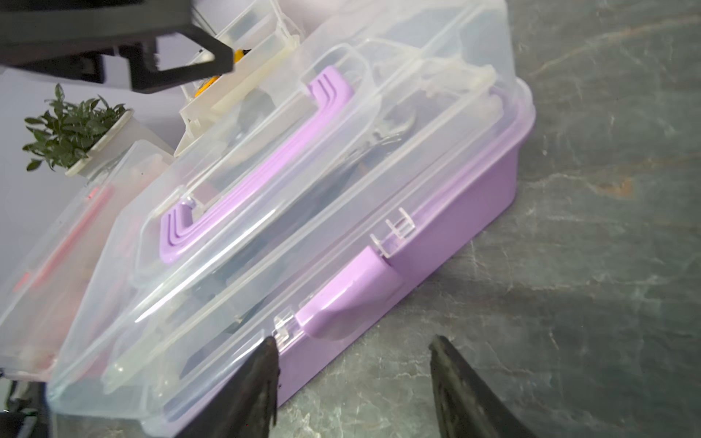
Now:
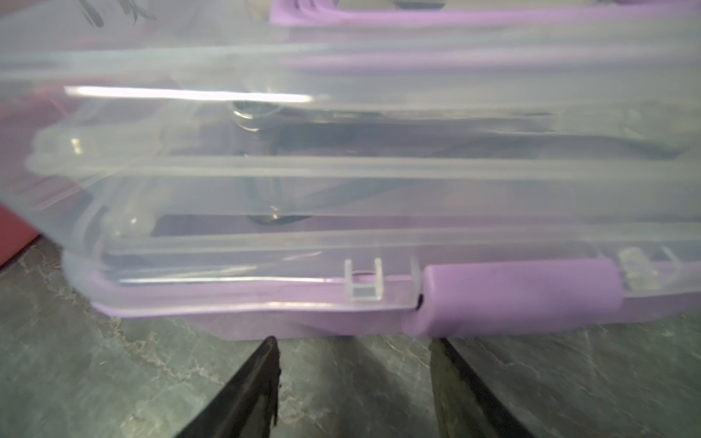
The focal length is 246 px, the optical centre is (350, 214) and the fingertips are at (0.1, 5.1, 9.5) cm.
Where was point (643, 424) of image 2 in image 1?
[509, 284]
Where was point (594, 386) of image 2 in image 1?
[477, 274]
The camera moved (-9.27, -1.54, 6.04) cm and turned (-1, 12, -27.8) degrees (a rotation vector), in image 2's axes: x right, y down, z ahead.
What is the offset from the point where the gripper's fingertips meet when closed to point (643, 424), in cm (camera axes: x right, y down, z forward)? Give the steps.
Same point in image 1: (509, 284)
Lens distortion: small
With the camera's turn undone = (509, 284) rotated by (1, -12, 27.8) degrees = (401, 322)
Disparity in x = 401 - 643 = -242 px
Pixels from centre = 401 - 350 = 51 px
Depth = (focal length × move right - pixels from centre × move ahead) / disparity = (246 × (-9.27) - 51 × 6.04) / (-242) = (-2280.42 - 308.04) / (-242) = -2588.46 / (-242) = 10.7 cm
Right of the camera ≈ 12.7 cm
Down from the camera ≈ 8.6 cm
Offset = (right, down, depth) - fingertips = (12.7, 8.6, 10.7) - (0.1, 5.1, 9.5) = (12.6, 3.5, 1.2) cm
Between the fingers? no
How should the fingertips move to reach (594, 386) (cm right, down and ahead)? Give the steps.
Same point in image 1: (477, 274)
Lens distortion: small
With the camera's turn undone = (477, 274) rotated by (1, -12, 27.8) degrees = (381, 303)
Disparity in x = 381 - 594 = -213 px
Pixels from centre = 381 - 350 = 31 px
Depth = (focal length × move right - pixels from centre × move ahead) / disparity = (246 × (-9.27) - 31 × 6.04) / (-213) = (-2280.42 - 187.24) / (-213) = -2467.66 / (-213) = 11.6 cm
Right of the camera ≈ 11.5 cm
Down from the camera ≈ 7.6 cm
Offset = (right, down, depth) - fingertips = (11.5, 7.6, 11.6) - (0.1, 5.1, 9.5) = (11.4, 2.5, 2.1) cm
Between the fingers? no
